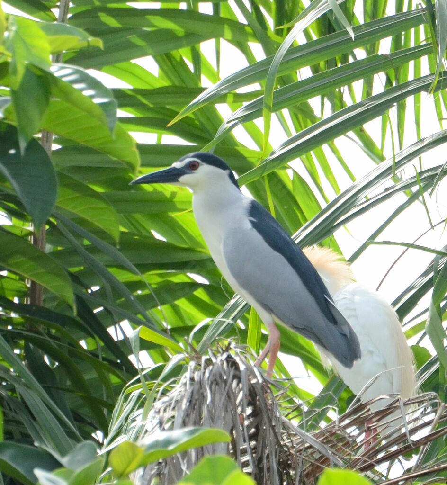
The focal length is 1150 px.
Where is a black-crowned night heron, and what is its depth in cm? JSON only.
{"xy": [259, 258], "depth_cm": 192.8}
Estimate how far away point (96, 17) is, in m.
1.848
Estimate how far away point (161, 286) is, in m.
1.810
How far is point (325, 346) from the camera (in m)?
1.866
